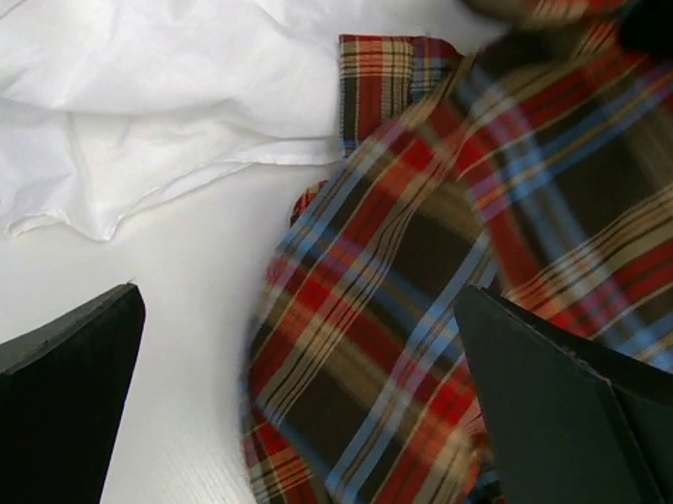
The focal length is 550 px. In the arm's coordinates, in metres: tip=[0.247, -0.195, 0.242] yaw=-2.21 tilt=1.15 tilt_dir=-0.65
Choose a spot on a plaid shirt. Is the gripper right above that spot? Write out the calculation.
Plaid shirt: at (562, 171)
Where the gripper would land: (301, 352)
Error right in the image ≈ 0.144 m
Error up in the image ≈ 0.095 m
Image right, in the arm's axes = (cos(yaw), sin(yaw)) = (cos(-2.21), sin(-2.21)) = (-0.597, -0.803)
Image up, in the arm's axes = (-sin(yaw), cos(yaw)) = (0.803, -0.597)
Move = error right × image right + error up × image up = 0.144 × (-0.597, -0.803) + 0.095 × (0.803, -0.597) = (-0.010, -0.172) m
Target = tip + move = (0.247, -0.195) + (-0.010, -0.172) = (0.237, -0.367) m
Length of the move = √((-0.010)² + (-0.172)²) = 0.172 m
Lined up (within 0.02 m)? 0.172 ≥ 0.02, so no
